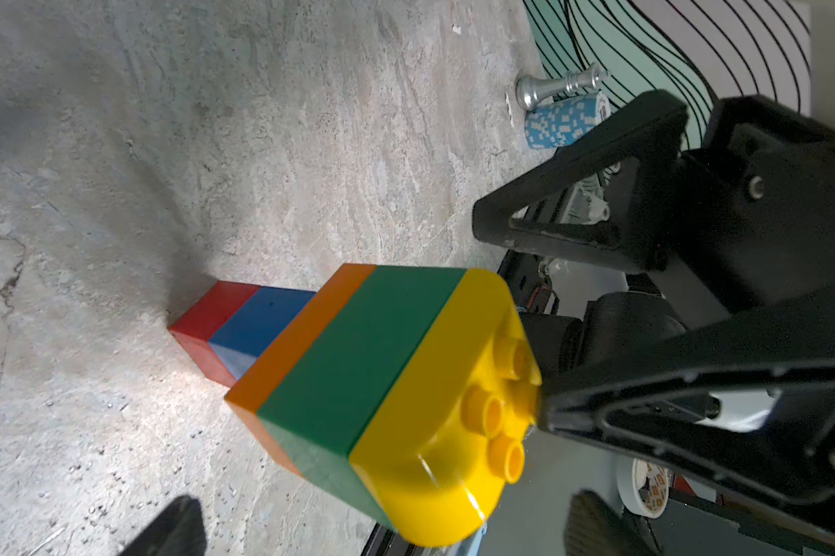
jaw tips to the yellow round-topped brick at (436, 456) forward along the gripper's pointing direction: 0.3 inches
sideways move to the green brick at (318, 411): left: 0.7 inches
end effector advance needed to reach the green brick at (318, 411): 1.1 inches
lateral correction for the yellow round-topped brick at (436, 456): right: 0.4 inches
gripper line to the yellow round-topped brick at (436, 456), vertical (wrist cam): up: 0.2 inches
